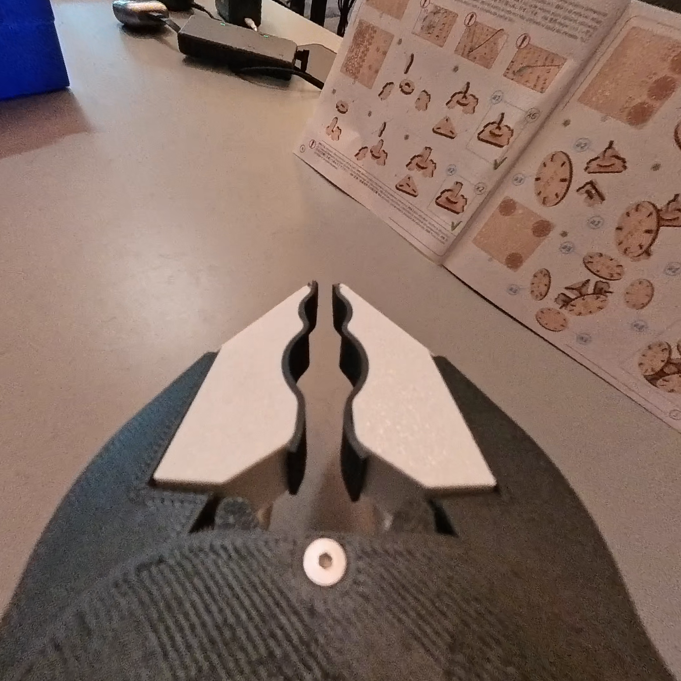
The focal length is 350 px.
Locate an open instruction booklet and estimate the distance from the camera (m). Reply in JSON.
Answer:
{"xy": [544, 152], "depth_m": 0.218}

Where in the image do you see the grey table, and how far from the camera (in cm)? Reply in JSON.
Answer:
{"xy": [88, 238], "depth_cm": 21.7}

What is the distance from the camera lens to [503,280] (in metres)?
0.253

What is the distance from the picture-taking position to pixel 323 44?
0.501m

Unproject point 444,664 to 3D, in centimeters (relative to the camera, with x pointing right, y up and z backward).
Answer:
(1.2, -3.7, -4.4)

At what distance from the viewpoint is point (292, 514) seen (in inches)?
6.35

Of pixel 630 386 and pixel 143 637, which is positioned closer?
pixel 143 637

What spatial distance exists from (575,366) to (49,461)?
30.0 cm

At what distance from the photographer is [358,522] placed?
0.166 meters

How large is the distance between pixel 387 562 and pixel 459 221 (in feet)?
0.817

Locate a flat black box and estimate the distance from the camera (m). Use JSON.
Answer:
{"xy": [234, 42], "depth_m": 0.375}

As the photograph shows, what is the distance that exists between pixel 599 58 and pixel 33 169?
372mm

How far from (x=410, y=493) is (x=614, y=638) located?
31 millimetres

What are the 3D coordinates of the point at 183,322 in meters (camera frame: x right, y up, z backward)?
(-0.091, 0.011, -0.201)

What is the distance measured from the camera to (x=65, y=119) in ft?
0.921

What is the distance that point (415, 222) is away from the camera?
276 millimetres

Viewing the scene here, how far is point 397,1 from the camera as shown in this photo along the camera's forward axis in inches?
9.49

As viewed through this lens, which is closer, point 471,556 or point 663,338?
point 471,556

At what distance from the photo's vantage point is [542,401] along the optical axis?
0.224m
